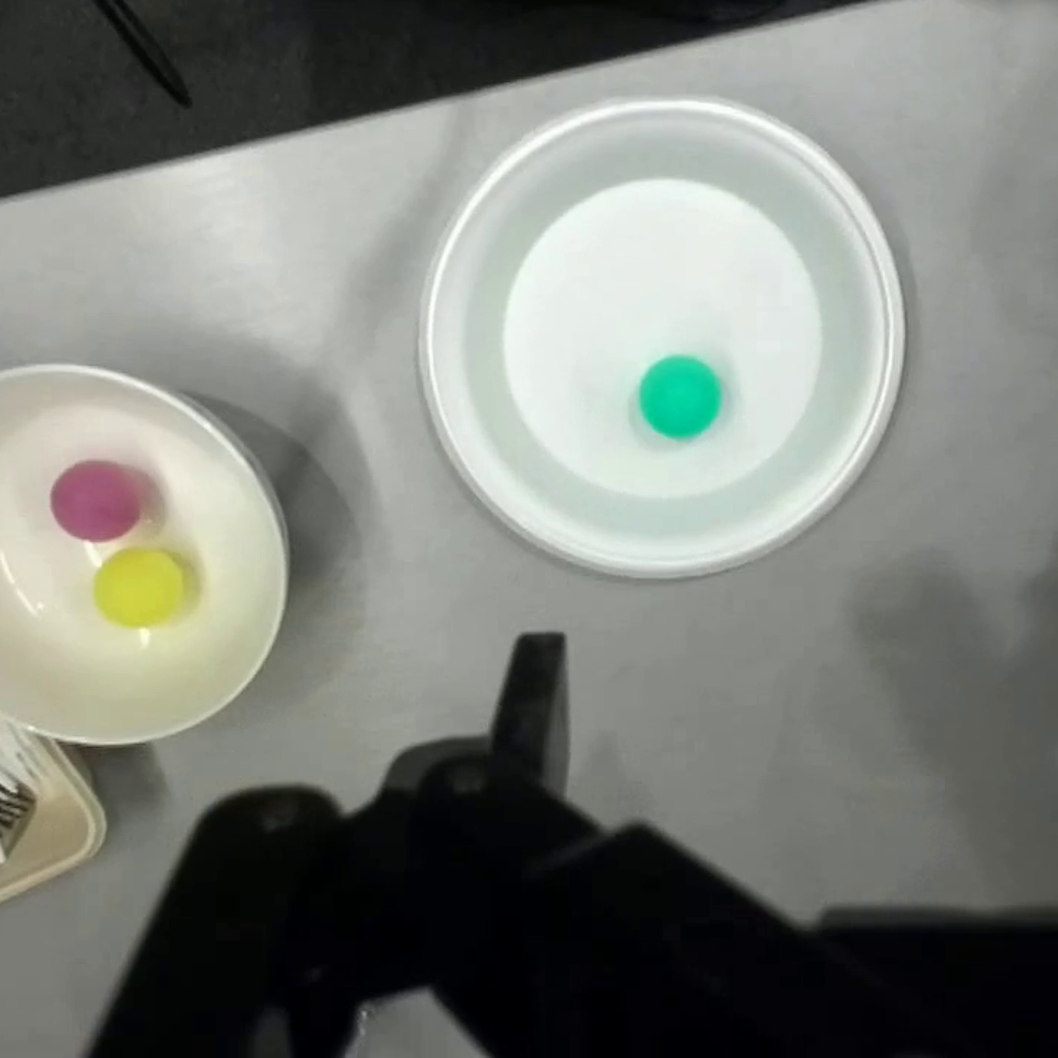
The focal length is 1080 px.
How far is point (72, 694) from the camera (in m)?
0.515
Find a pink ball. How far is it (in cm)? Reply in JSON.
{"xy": [97, 498], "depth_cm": 50.1}
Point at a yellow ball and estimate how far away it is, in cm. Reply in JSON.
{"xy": [140, 588], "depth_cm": 51.7}
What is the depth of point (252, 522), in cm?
52.9
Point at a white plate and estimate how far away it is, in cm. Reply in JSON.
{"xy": [476, 472], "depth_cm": 51.8}
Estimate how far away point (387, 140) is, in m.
0.497
